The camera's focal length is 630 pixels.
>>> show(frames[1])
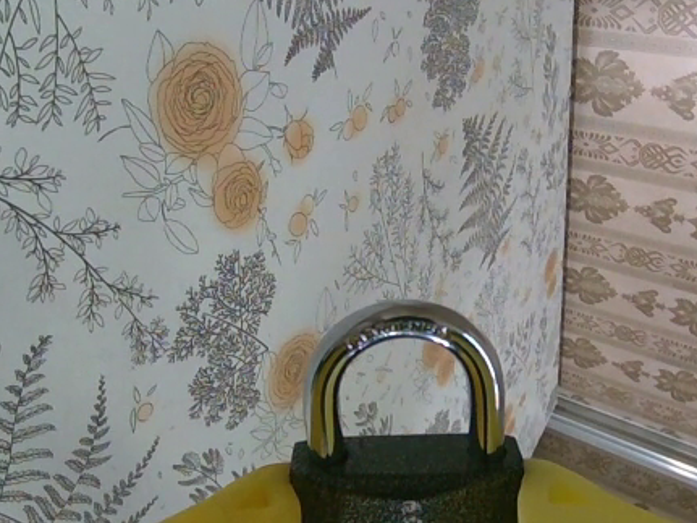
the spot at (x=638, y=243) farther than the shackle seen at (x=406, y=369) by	24.5 cm.
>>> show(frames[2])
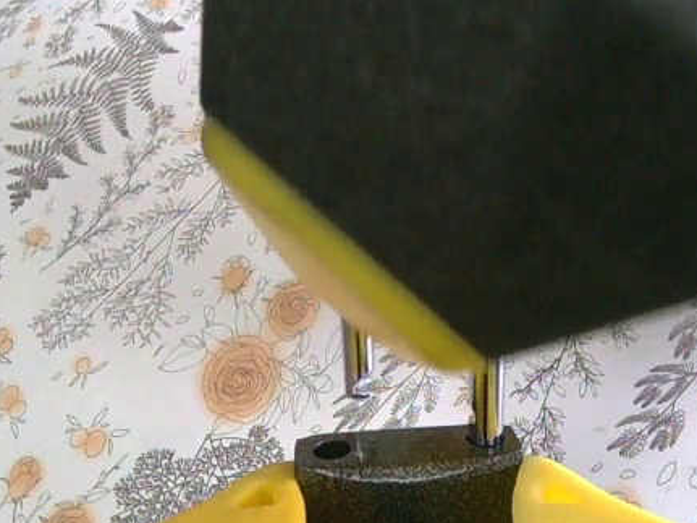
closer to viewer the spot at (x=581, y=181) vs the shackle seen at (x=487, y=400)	The spot at (x=581, y=181).
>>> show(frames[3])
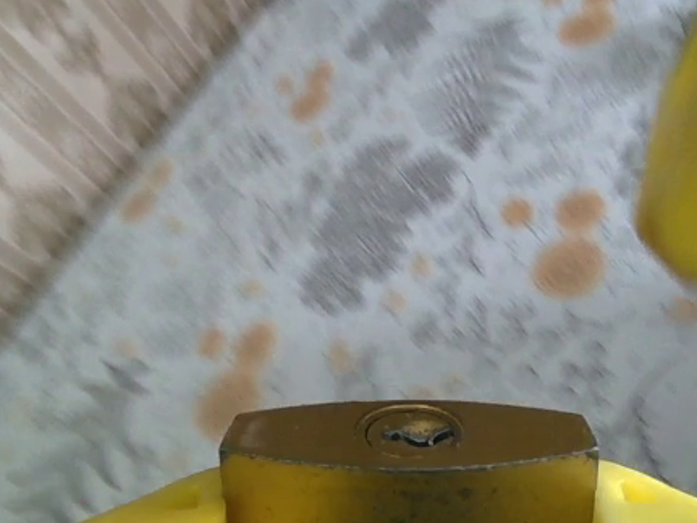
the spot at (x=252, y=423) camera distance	8.7 cm.
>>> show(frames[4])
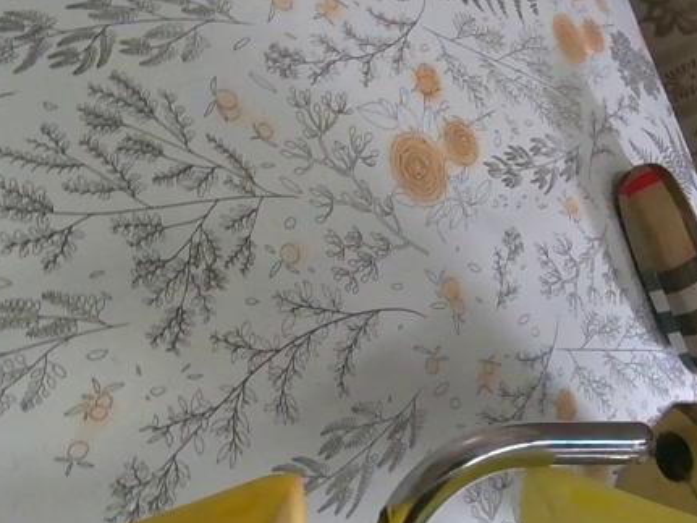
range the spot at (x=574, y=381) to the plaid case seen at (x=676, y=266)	12.7 cm.
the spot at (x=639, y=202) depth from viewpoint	42.4 cm.
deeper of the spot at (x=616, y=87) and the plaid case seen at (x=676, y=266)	The spot at (x=616, y=87).
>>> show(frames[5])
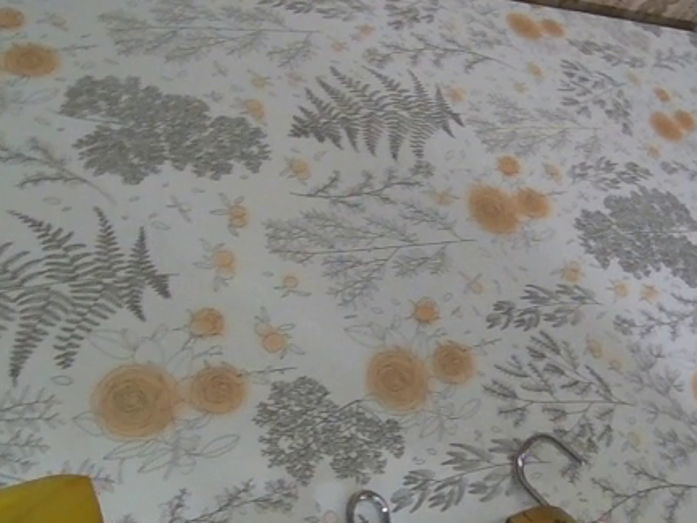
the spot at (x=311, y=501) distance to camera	32.8 cm.
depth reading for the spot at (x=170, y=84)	45.0 cm.
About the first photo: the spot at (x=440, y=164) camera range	39.0 cm.
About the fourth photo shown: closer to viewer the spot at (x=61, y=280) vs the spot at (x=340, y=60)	The spot at (x=61, y=280).
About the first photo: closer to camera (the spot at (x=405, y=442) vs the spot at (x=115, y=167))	The spot at (x=405, y=442).
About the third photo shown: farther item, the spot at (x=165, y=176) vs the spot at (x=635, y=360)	The spot at (x=165, y=176).
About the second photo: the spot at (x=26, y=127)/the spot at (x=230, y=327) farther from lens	The spot at (x=26, y=127).
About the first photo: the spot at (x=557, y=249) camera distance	68.0 cm.
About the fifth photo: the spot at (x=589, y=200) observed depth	52.9 cm.
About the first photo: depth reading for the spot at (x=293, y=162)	27.5 cm.
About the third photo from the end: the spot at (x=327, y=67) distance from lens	58.7 cm.
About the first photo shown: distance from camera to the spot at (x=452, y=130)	39.0 cm.
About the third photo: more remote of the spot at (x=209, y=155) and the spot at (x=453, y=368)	The spot at (x=209, y=155).
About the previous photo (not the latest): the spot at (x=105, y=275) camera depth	22.3 cm.
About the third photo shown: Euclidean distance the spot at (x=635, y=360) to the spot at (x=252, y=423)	25.4 cm.
